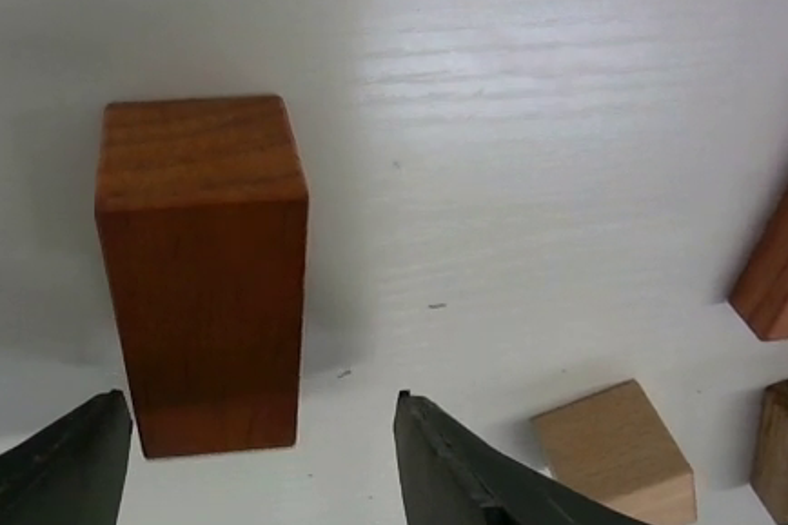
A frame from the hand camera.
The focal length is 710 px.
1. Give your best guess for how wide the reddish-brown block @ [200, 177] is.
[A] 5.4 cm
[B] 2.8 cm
[B]
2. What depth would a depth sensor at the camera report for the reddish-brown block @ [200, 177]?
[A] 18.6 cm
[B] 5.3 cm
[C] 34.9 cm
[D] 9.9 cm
[D]
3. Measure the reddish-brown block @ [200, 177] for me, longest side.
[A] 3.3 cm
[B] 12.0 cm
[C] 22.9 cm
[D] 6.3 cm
[D]
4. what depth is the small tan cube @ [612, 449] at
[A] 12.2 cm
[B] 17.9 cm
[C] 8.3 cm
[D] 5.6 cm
[B]
